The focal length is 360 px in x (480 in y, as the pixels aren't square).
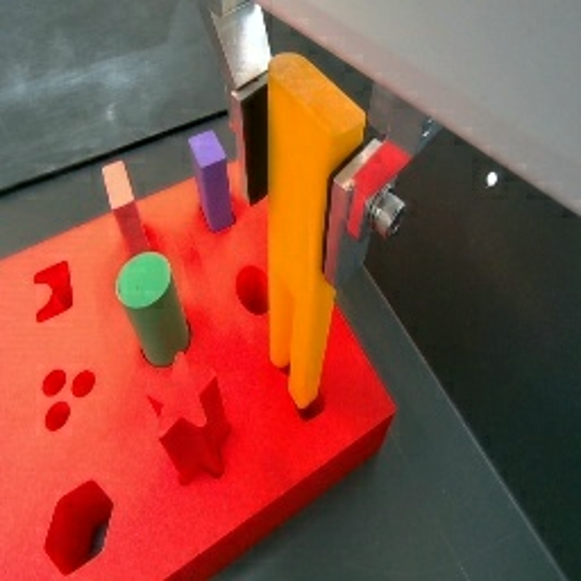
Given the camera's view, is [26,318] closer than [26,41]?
Yes

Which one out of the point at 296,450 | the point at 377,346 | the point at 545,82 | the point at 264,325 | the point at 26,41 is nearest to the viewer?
the point at 545,82

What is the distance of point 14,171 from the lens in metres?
0.401

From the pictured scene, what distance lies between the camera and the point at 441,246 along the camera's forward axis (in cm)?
26.9

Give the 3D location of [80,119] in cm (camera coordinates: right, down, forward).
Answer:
(-24.3, -15.4, 41.9)

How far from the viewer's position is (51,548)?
0.629ft

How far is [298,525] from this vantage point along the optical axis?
23.7cm

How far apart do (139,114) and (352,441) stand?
39.2cm

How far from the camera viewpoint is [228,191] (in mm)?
282

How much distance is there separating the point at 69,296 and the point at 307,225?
25.8cm

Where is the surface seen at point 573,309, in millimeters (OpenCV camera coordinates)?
(165, 8, 200)

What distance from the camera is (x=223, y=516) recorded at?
19.5 centimetres

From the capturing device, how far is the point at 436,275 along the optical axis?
276 millimetres

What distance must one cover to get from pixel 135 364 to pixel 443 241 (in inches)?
9.18

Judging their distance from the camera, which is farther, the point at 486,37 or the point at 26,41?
the point at 26,41

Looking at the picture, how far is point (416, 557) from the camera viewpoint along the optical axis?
0.227m

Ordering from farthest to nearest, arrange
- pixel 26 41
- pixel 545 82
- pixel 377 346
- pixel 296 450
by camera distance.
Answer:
pixel 26 41 > pixel 377 346 > pixel 296 450 > pixel 545 82

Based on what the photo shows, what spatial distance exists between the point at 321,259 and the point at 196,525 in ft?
0.436

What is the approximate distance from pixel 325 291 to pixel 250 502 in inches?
4.15

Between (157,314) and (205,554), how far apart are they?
4.09 inches

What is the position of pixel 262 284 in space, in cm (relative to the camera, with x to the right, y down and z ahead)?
(-1.7, -0.3, 28.7)

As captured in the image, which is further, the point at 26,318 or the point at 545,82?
the point at 26,318

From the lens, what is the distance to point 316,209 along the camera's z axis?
126mm
